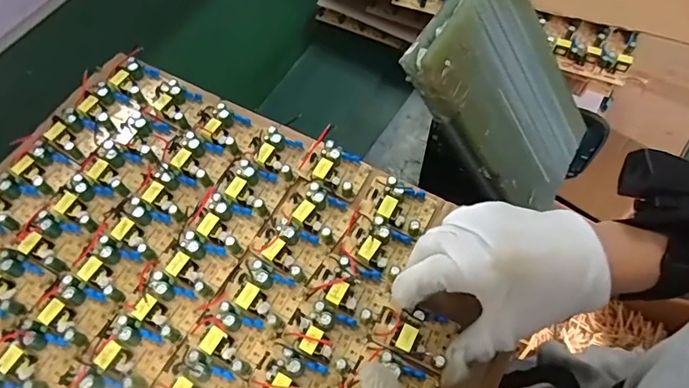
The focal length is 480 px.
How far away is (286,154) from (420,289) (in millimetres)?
160

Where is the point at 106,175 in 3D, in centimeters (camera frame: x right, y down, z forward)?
(-18.8, -1.4, 38.2)

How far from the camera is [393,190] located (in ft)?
1.172

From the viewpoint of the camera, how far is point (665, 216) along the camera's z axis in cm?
29.4

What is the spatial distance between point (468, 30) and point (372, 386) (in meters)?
0.327

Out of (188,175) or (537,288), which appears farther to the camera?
(188,175)

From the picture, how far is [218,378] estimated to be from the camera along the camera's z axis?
0.308 m

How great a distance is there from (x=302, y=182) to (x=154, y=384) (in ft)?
0.564

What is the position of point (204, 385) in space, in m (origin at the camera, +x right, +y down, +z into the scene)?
(-0.089, 0.121, 0.307)

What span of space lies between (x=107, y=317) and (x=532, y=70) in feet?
1.518

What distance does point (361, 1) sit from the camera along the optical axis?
0.674 m

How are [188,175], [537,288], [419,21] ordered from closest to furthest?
[537,288]
[188,175]
[419,21]

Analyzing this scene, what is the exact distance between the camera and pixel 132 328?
1.032 feet

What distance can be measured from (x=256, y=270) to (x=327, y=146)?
4.37 inches

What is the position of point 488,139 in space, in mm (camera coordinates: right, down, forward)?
(141, -53, 471)

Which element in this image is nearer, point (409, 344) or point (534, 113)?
point (409, 344)

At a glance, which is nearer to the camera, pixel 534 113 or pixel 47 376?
pixel 47 376

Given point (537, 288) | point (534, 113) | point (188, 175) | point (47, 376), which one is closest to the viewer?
point (537, 288)

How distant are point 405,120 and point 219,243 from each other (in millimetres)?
349

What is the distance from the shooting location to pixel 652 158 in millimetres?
296

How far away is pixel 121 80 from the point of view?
1.374ft

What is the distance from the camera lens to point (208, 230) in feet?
1.148

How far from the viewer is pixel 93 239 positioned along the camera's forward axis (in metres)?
0.358
